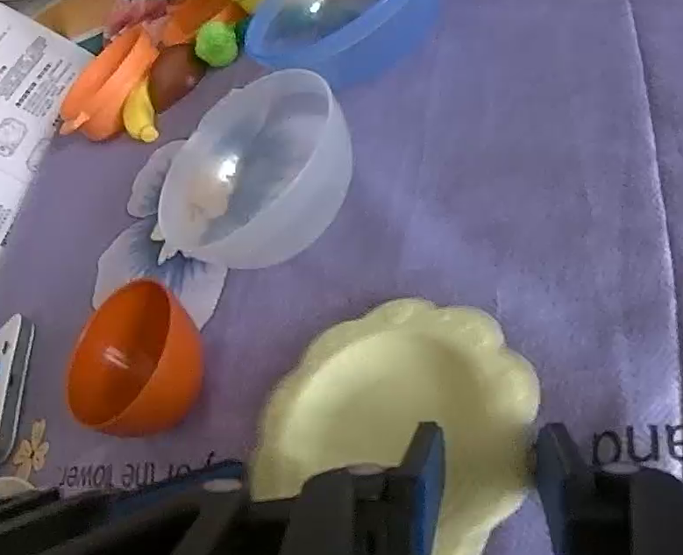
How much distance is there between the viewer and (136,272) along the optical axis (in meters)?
0.344

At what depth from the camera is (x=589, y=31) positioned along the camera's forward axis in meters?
0.241

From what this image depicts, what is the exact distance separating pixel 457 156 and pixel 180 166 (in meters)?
0.126

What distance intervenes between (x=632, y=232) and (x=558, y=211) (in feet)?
0.092

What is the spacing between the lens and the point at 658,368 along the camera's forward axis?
6.18 inches

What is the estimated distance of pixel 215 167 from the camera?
11.47 inches

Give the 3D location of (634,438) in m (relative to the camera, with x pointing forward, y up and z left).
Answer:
(0.151, -0.042, -0.074)

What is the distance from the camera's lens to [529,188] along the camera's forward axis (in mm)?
217

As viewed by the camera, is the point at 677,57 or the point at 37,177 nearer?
the point at 677,57

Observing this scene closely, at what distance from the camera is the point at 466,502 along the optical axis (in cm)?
14.4

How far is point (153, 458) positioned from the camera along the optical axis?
25.7 cm

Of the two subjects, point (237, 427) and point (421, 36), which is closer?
point (237, 427)

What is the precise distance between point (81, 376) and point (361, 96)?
0.181 meters

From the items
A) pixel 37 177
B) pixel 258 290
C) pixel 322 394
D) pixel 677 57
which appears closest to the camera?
pixel 322 394

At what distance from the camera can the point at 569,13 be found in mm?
254

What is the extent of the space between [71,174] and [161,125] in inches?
4.34

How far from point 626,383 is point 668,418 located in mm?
16

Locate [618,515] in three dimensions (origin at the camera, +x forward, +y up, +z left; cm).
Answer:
(8.6, -3.6, -4.0)

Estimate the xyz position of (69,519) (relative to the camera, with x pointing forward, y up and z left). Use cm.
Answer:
(16.7, -6.7, 8.2)

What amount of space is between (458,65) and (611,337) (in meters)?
0.157

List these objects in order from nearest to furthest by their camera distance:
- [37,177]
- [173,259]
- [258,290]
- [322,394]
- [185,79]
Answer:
1. [322,394]
2. [258,290]
3. [173,259]
4. [185,79]
5. [37,177]

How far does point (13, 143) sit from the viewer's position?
1.921ft

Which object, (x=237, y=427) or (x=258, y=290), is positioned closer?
(x=237, y=427)
